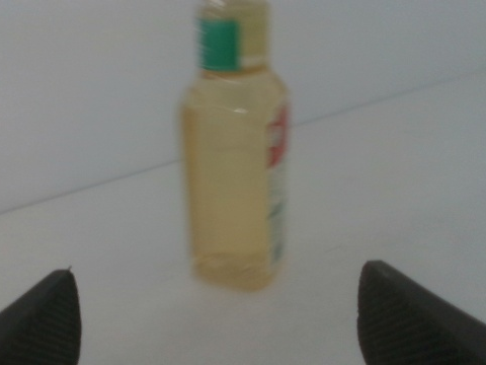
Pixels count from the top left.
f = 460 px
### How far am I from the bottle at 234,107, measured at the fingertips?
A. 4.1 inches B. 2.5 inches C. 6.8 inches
C. 6.8 inches

